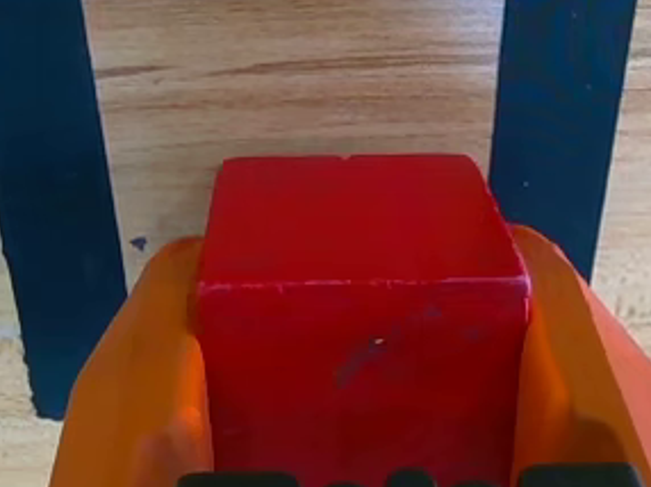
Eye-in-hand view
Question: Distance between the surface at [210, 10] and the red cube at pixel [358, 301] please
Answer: roughly 5.3 cm

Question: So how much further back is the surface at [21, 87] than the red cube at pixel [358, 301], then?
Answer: roughly 3.0 cm

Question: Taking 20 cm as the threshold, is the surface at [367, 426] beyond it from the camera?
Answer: no

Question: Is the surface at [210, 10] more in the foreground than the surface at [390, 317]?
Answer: no

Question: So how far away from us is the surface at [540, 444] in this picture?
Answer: roughly 10.7 cm

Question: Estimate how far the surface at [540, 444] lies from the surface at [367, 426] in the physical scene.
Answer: roughly 2.1 cm

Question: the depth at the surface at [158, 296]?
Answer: roughly 11.7 cm

